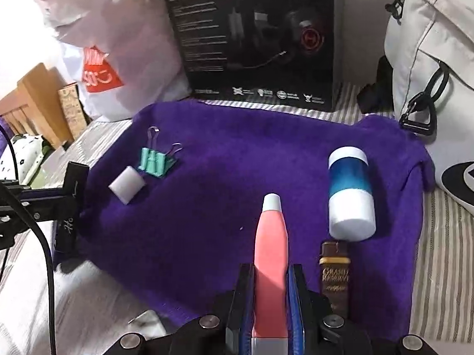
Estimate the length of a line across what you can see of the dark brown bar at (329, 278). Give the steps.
Physical span ≈ 2.1 cm
Opposite edges: (319, 278), (349, 278)
Apparent span = 349 - 319 = 30 px
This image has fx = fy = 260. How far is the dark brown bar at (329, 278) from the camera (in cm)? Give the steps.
Distance = focal length · physical span / apparent span = 260 · 2.1 / 30 = 18.2 cm
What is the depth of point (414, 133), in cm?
20.0
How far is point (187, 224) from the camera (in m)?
0.23
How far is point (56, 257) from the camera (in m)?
0.20
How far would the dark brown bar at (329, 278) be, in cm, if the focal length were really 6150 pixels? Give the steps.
Distance = focal length · physical span / apparent span = 6150 · 2.1 / 30 = 430.5 cm
